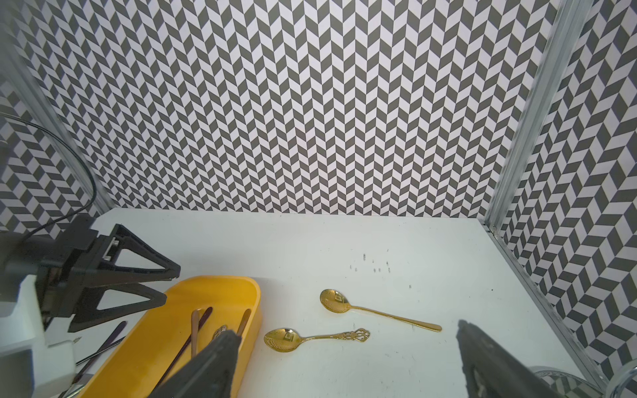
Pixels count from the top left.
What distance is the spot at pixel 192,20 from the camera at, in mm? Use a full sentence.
Looking through the camera, the spot at pixel 192,20 is about 457 mm away.
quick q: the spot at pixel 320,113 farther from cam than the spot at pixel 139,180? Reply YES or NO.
NO.
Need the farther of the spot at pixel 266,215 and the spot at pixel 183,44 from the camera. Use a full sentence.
Depth comparison of the spot at pixel 266,215 and the spot at pixel 183,44: the farther is the spot at pixel 266,215.
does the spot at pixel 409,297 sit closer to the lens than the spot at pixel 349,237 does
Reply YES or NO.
YES.
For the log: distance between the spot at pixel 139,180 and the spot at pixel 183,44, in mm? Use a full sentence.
Taking depth into account, the spot at pixel 139,180 and the spot at pixel 183,44 are 414 mm apart.
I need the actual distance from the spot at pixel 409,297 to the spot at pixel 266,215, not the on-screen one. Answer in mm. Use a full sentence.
Measured point to point, the spot at pixel 409,297 and the spot at pixel 266,215 are 424 mm apart.
